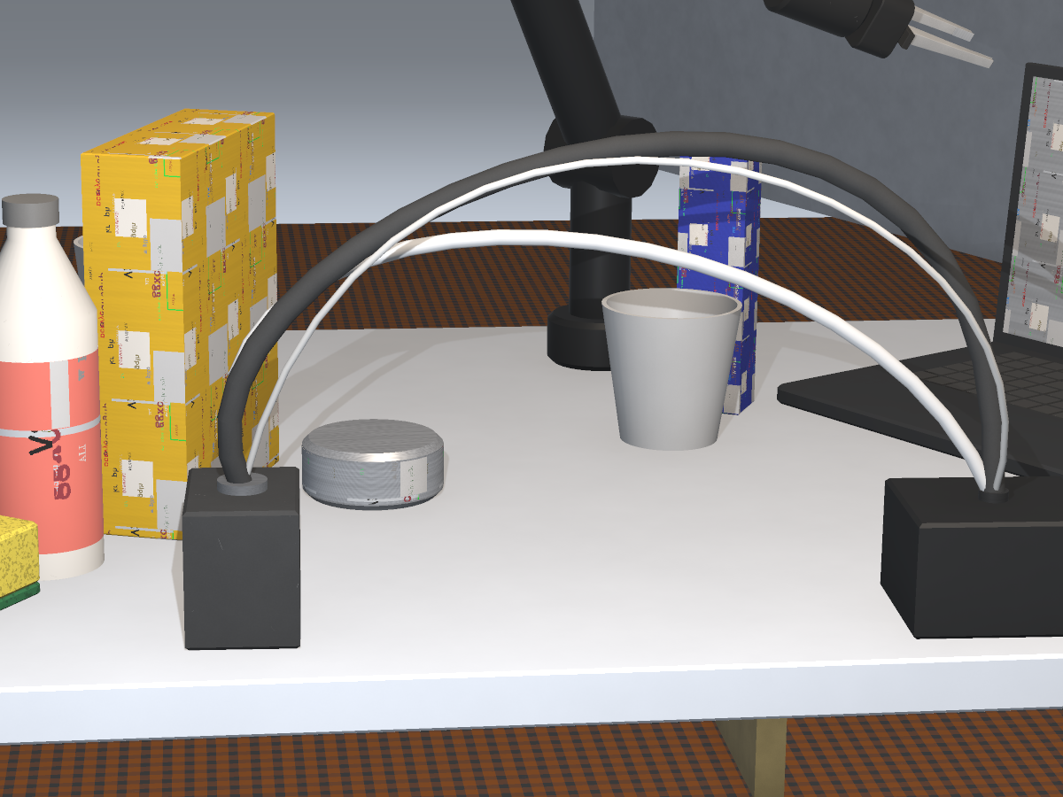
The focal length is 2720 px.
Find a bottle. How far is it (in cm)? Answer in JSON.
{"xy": [49, 392], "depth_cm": 145.1}
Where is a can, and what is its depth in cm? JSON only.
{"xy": [372, 464], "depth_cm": 159.6}
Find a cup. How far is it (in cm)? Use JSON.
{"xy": [670, 364], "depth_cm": 171.5}
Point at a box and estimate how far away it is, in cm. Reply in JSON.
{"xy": [177, 301], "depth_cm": 151.0}
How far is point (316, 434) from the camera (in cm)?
163.7
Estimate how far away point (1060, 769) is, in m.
3.10
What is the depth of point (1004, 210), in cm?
577.7
